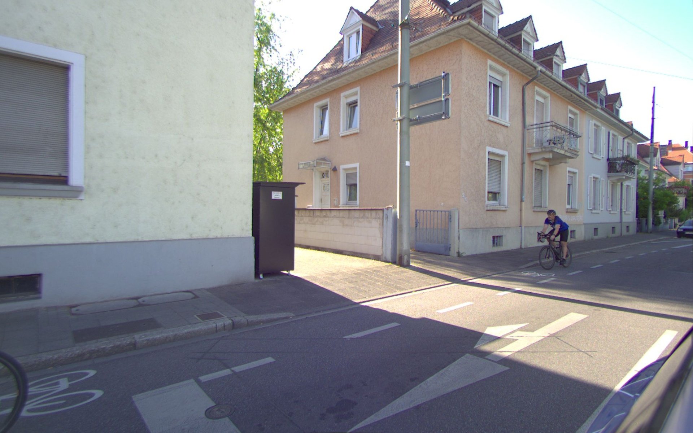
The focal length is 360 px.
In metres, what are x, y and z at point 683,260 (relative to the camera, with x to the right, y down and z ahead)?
(11.52, 1.57, 12.09)

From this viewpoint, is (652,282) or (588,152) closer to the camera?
(652,282)

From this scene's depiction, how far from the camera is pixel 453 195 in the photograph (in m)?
12.4

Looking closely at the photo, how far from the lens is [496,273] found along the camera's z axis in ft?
30.3

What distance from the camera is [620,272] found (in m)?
9.46

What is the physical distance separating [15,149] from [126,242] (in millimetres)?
1877

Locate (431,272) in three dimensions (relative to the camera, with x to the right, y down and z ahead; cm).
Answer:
(224, 143, 889)

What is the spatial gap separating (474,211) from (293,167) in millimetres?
10809

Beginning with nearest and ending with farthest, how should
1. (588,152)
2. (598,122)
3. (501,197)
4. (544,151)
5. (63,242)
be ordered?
(63,242)
(501,197)
(544,151)
(588,152)
(598,122)

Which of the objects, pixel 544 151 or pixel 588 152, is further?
pixel 588 152

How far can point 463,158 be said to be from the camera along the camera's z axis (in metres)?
12.2

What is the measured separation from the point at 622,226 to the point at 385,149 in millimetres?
21051

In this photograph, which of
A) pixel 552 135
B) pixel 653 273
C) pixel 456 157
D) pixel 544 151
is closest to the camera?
pixel 653 273

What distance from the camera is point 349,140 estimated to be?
1646cm

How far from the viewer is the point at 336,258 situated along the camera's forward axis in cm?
1031

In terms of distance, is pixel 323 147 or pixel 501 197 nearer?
pixel 501 197

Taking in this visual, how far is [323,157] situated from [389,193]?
4575 mm

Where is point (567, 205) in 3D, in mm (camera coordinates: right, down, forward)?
(11641, -319, 18466)

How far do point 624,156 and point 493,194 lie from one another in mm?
14914

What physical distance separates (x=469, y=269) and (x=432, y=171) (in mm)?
4400

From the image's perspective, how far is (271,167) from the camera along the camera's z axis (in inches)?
1109

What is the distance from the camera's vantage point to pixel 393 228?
389 inches

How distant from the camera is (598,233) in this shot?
2199 centimetres
